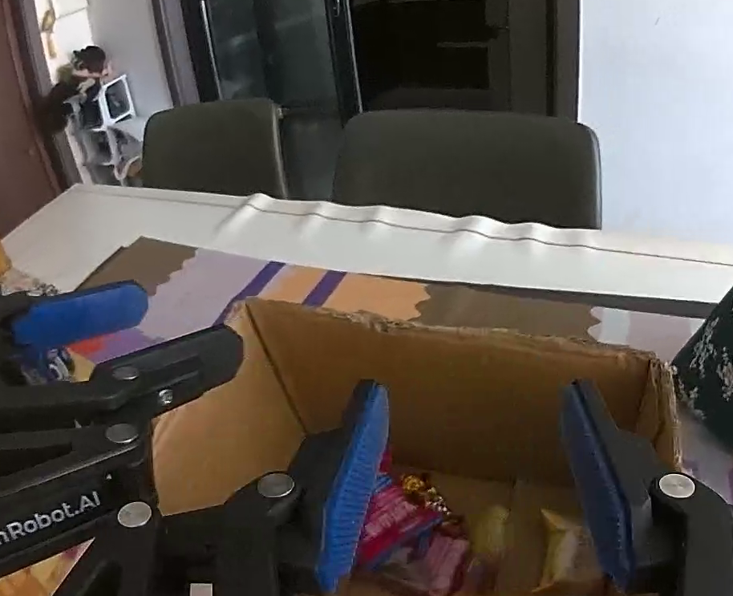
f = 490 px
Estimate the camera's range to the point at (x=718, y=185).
About 105.0 cm
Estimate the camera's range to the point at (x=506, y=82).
About 140.7 cm
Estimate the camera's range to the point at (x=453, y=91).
About 310.6 cm
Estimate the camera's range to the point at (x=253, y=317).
About 29.0 cm
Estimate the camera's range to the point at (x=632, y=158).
About 112.8 cm
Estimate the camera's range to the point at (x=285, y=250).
About 61.6 cm
